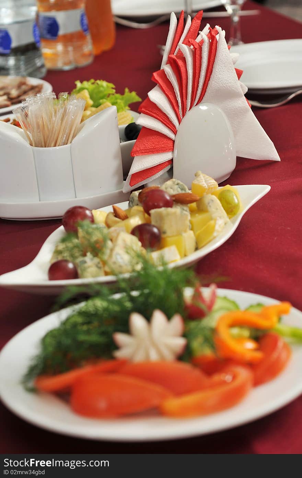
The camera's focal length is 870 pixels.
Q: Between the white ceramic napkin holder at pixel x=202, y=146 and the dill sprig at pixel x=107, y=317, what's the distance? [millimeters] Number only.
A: 316
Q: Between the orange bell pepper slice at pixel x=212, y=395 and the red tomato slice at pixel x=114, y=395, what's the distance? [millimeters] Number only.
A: 59
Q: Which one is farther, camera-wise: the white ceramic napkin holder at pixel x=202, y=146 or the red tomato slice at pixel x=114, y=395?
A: white ceramic napkin holder
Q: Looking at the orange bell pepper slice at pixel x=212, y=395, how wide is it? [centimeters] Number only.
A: 2.0
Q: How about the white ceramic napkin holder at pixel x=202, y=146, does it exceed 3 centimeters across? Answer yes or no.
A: yes
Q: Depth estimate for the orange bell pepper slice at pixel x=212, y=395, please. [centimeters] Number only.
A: 52.3
